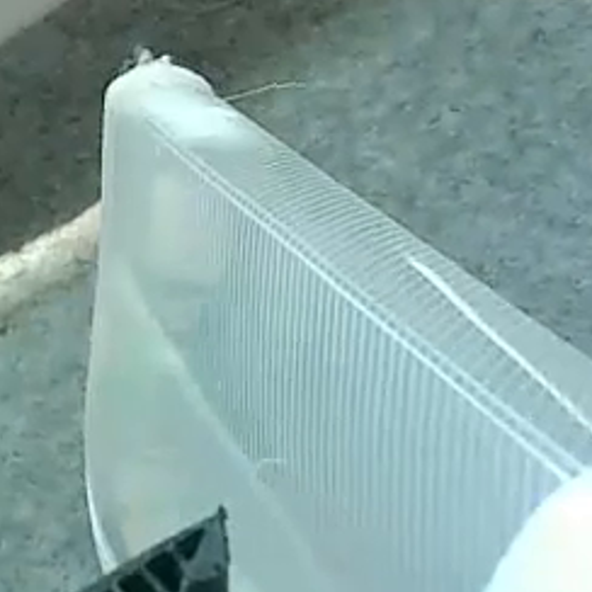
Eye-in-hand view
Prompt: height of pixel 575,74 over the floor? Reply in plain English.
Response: It's 0.0 cm up.

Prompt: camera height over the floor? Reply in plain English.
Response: It's 25.6 cm up.

